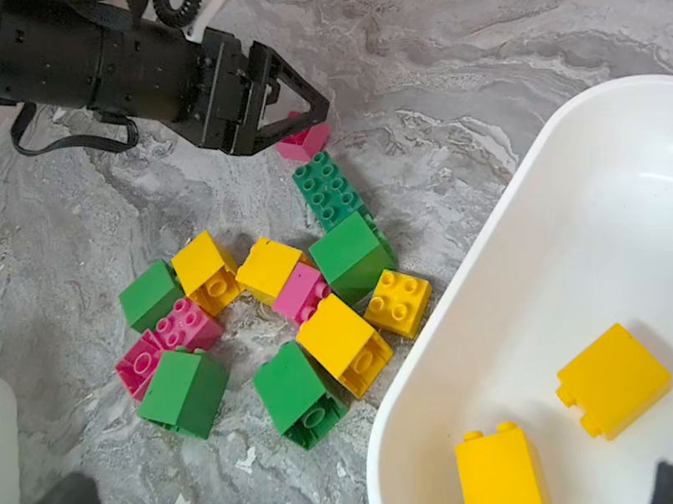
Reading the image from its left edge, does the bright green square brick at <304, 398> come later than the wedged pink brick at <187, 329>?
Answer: yes
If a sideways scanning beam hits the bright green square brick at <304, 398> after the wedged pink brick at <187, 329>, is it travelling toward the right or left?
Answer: right
